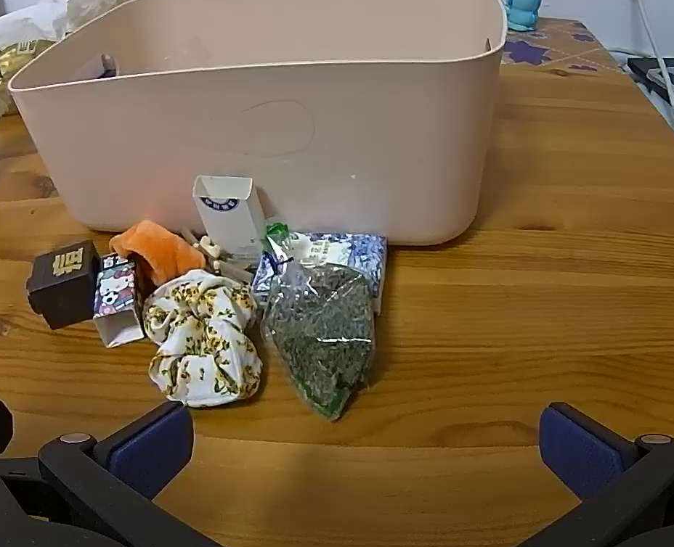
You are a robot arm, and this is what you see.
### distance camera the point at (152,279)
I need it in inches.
Roughly 11.5 in

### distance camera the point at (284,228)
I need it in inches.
Roughly 10.4 in

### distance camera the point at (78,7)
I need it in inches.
Roughly 21.3 in

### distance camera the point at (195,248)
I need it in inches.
Roughly 11.4 in

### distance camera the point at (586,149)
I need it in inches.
Roughly 15.0 in

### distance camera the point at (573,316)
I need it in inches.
Roughly 10.3 in

